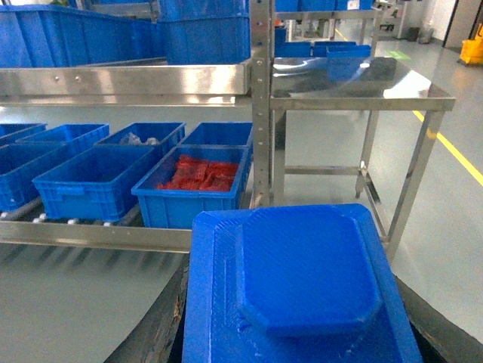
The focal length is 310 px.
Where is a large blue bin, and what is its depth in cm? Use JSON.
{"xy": [292, 283], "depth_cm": 6.2}
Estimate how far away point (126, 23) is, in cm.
116.2
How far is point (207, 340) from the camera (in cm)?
6.1
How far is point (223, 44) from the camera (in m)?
1.152
